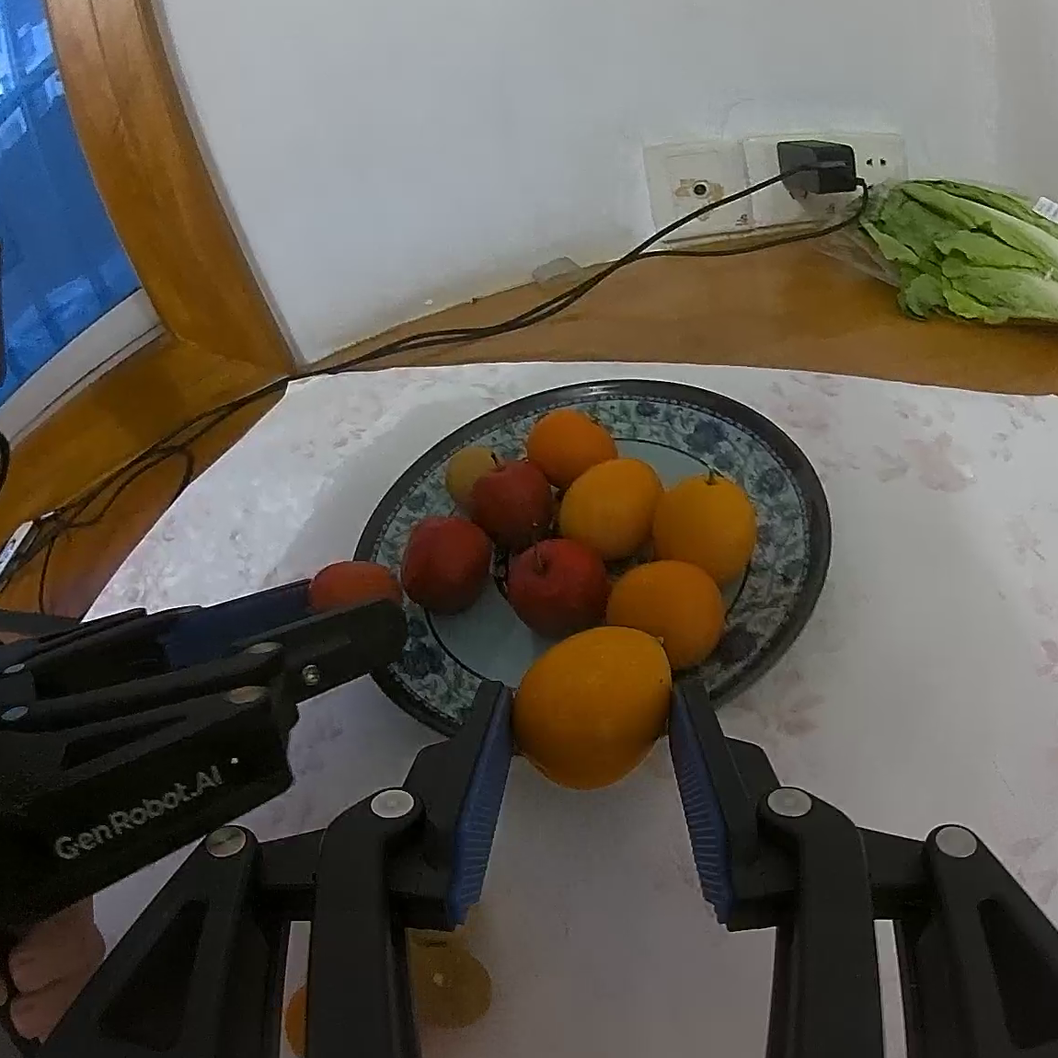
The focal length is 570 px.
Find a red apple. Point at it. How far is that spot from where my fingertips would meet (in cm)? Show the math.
Where the fingertips would meet: at (596, 708), depth ≈ 12.9 cm
Red apple: at (559, 578), depth ≈ 16.7 cm
Forward = object depth − fingertip depth = 16.7 − 12.9 = 3.8 cm
Right of the fingertips ≈ -1.0 cm
Down from the fingertips ≈ -2.9 cm
Total distance = √(forward² + right² + down²) = √(3.8² + (-1.0)² + (-2.9)²) = 4.9 cm
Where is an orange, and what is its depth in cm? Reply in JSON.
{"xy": [591, 707], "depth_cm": 10.9}
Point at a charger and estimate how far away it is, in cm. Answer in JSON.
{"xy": [815, 167], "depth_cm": 33.0}
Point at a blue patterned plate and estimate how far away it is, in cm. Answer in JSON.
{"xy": [683, 429], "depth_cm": 23.7}
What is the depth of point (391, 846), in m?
0.069
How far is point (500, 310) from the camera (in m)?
0.409
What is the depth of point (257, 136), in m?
0.288
